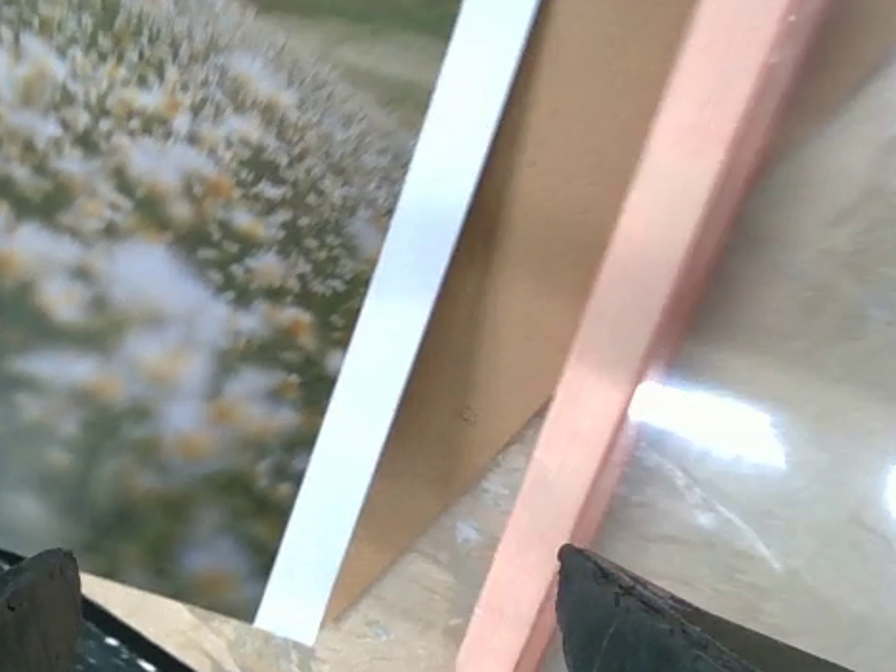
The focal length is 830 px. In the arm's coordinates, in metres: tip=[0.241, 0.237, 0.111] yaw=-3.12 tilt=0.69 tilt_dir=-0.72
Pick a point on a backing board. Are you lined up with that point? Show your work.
Backing board: pixel (533, 240)
Where the gripper would land, going straight down: (507, 405)
Error right in the image ≈ 0.004 m
Error up in the image ≈ 0.045 m
Image right, in the arm's axes = (cos(yaw), sin(yaw)) = (cos(-3.12), sin(-3.12)) = (-1.000, -0.022)
Image up, in the arm's axes = (-sin(yaw), cos(yaw)) = (0.022, -1.000)
Move = error right * image right + error up * image up = 0.004 * (-1.000, -0.022) + 0.045 * (0.022, -1.000) = (-0.003, -0.045) m
Target = tip + move = (0.241, 0.237) + (-0.003, -0.045) = (0.238, 0.192) m
Length of the move = sqrt((-0.003)^2 + (-0.045)^2) = 0.045 m
Lined up (within 0.02 m)? 0.045 >= 0.02, so no
